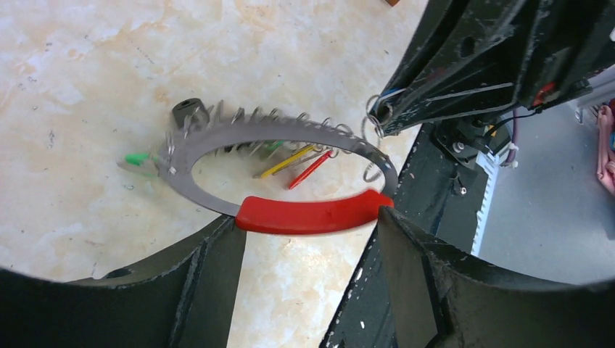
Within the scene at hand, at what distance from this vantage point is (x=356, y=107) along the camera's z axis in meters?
0.33

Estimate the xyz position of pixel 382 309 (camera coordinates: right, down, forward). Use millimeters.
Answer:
(61, 118, 271)

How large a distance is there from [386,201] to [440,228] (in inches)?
7.91

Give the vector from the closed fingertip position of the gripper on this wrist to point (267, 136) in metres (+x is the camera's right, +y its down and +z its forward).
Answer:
(-0.025, -0.040, 0.026)

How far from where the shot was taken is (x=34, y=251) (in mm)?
173

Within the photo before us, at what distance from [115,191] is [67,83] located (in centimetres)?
7.9

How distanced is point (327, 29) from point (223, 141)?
0.755ft

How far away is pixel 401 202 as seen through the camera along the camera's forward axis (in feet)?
1.04

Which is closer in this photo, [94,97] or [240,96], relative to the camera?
[94,97]

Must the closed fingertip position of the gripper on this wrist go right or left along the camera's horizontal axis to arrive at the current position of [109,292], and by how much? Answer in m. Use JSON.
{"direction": "left", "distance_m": 0.033}

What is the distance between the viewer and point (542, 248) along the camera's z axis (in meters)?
0.42

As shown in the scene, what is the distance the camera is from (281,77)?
11.43 inches

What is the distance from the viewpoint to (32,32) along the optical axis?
0.662ft

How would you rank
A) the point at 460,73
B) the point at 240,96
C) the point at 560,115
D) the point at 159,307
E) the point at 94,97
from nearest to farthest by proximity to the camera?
the point at 159,307
the point at 460,73
the point at 94,97
the point at 240,96
the point at 560,115

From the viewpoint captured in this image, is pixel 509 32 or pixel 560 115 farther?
pixel 560 115

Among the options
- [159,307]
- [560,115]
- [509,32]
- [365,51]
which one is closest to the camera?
[159,307]

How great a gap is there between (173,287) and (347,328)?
21.3cm

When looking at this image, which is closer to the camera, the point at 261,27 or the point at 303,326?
the point at 303,326

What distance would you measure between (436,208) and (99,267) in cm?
30.2

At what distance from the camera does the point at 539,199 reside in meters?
0.45

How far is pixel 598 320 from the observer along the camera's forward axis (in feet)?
0.12

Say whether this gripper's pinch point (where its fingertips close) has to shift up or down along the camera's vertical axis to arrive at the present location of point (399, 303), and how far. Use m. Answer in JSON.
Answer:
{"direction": "down", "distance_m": 0.027}

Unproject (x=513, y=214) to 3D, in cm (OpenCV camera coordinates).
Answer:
(26.2, 5.2, 40.6)

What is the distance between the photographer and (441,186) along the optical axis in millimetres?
352

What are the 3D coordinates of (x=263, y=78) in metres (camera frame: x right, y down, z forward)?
(-0.044, -0.085, 0.280)

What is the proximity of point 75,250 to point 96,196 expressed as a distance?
3.4cm

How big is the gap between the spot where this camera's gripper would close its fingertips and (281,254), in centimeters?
10.6
